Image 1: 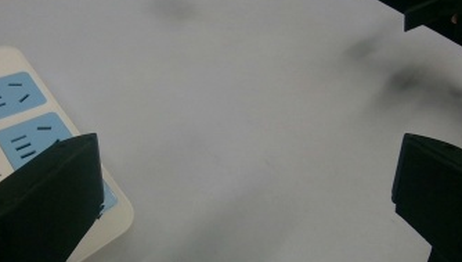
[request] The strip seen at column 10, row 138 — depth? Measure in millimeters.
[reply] Its depth is about 165 millimetres.
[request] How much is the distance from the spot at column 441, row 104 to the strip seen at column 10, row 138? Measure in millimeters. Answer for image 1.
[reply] Roughly 446 millimetres.
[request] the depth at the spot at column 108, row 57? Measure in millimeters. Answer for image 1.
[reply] Roughly 269 millimetres from the viewpoint.
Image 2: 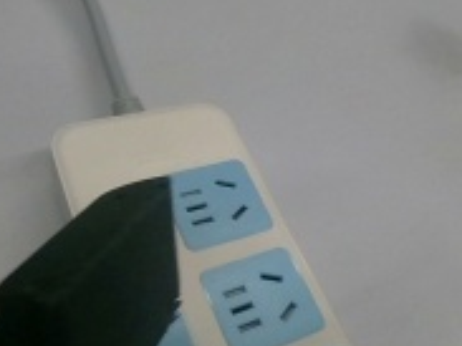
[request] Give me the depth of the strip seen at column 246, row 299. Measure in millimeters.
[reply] 188 millimetres from the camera.
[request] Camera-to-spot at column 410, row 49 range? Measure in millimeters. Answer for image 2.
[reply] Maybe 339 millimetres.
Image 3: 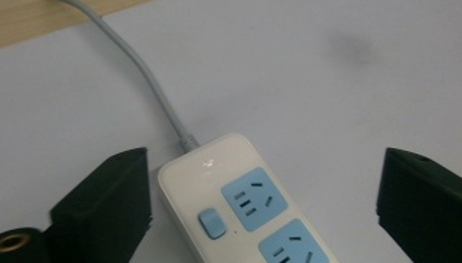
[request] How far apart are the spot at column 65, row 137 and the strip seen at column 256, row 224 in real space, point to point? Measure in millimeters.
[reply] Approximately 157 millimetres.
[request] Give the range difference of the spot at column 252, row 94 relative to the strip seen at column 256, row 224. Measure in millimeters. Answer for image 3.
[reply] Estimated 93 millimetres.
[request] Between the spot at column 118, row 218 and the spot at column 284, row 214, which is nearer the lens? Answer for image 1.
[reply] Should be the spot at column 118, row 218.
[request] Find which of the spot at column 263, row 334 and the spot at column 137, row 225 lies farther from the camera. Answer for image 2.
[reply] the spot at column 263, row 334
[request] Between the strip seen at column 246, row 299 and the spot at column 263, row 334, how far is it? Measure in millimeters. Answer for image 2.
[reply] Around 13 millimetres.
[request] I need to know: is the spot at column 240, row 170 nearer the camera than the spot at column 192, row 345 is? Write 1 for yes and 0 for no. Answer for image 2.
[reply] 0
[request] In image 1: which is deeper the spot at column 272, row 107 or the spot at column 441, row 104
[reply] Farther: the spot at column 441, row 104
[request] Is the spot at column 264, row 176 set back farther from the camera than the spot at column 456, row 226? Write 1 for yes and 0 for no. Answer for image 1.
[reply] 1
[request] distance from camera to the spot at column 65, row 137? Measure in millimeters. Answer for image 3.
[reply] Depth: 236 millimetres.
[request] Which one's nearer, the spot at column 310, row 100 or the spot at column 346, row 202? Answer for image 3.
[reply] The spot at column 346, row 202, it seems.
